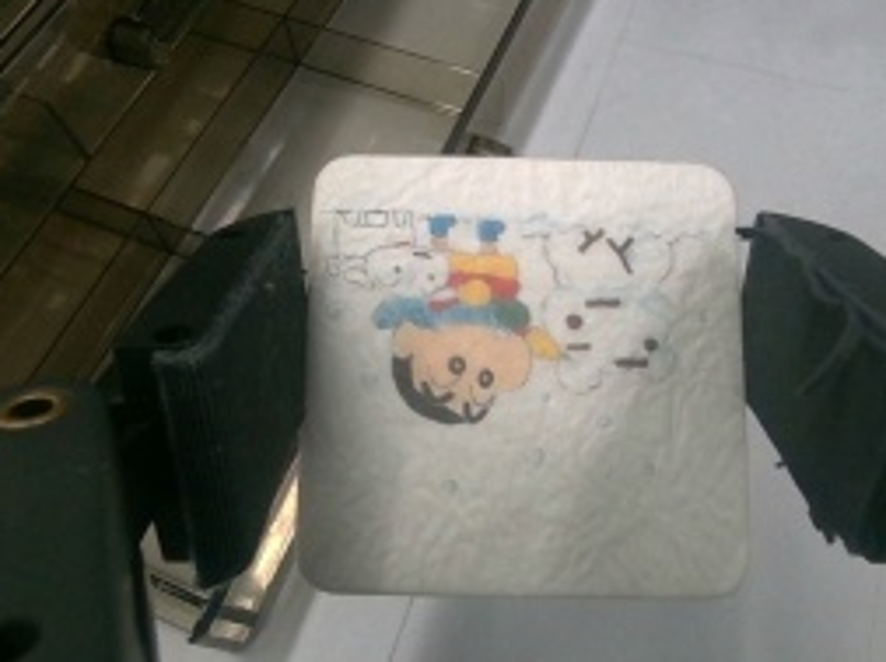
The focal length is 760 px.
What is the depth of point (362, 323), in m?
0.090
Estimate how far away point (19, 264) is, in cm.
15.9
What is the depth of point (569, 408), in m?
0.088
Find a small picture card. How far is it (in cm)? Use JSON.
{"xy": [527, 425], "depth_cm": 8.8}
